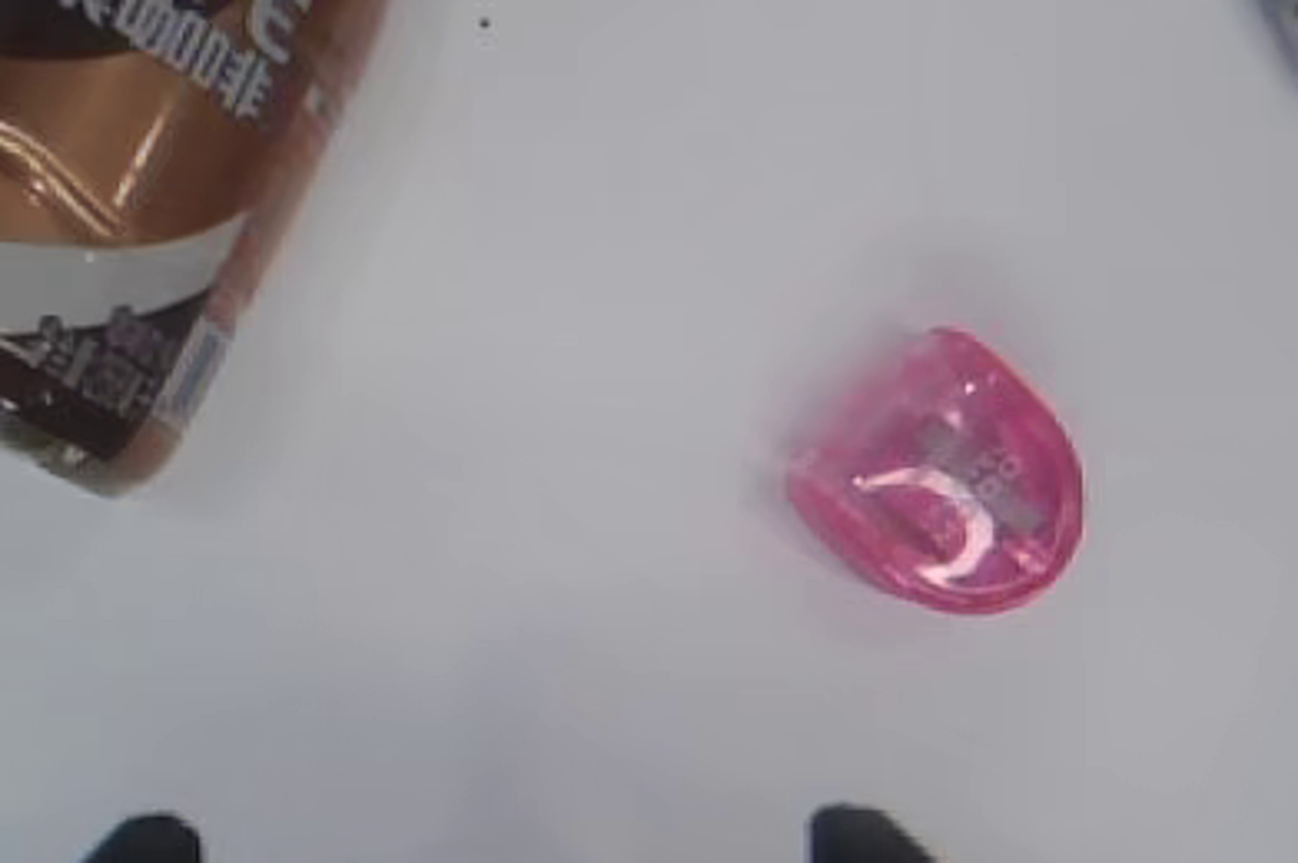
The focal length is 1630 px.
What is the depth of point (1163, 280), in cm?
26.4
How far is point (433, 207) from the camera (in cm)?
25.2
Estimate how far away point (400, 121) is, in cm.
25.1
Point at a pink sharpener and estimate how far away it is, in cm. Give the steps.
Pixel: (941, 479)
Opposite edges: (853, 391), (1047, 586)
Size in the image = √((1047 - 853)² + (586 - 391)²) = 275 px
Physical size ≈ 4.1 cm
Depth = focal length × physical size / size in the image = 1630 × 4.1 / 275 = 24.3 cm
